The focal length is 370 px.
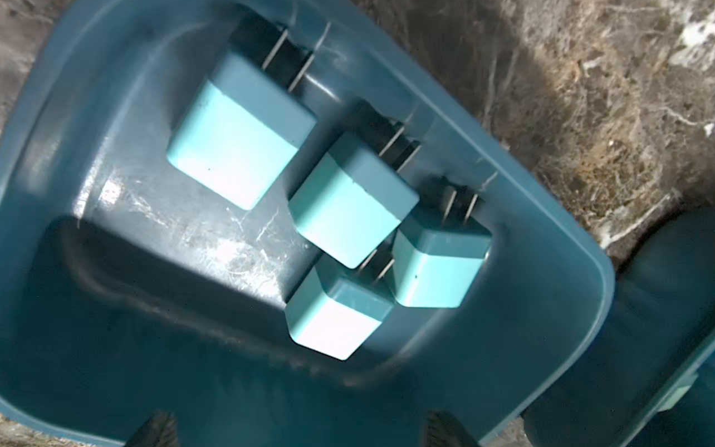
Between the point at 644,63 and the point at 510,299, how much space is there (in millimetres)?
132

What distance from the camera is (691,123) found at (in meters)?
0.25

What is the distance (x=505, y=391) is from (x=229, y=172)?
18.0 cm

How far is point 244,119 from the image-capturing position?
0.13 metres

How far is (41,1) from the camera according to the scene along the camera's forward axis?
0.11m

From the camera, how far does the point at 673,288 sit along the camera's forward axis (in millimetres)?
265

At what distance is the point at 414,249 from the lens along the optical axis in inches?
7.59

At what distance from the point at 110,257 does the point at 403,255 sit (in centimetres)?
14.3

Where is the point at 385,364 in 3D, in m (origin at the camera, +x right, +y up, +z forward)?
(0.016, -0.087, 0.255)

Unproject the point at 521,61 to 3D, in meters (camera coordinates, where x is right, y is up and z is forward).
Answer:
(0.075, 0.072, 0.192)

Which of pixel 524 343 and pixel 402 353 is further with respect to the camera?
pixel 402 353

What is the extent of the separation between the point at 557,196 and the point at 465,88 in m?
0.10

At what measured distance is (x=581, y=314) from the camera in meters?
0.20

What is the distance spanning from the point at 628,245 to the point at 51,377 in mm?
342

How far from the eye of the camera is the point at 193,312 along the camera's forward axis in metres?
0.19

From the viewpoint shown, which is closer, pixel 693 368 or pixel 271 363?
pixel 271 363

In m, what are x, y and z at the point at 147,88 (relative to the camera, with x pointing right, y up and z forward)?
(-0.083, 0.050, 0.136)

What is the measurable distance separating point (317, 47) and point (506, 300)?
0.558 ft

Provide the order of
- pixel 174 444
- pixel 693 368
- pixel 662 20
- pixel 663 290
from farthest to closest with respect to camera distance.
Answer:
pixel 663 290, pixel 693 368, pixel 662 20, pixel 174 444

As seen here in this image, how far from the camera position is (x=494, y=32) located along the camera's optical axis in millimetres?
180

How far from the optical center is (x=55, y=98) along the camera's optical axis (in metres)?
0.08

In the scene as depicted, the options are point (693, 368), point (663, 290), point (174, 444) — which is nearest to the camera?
point (174, 444)
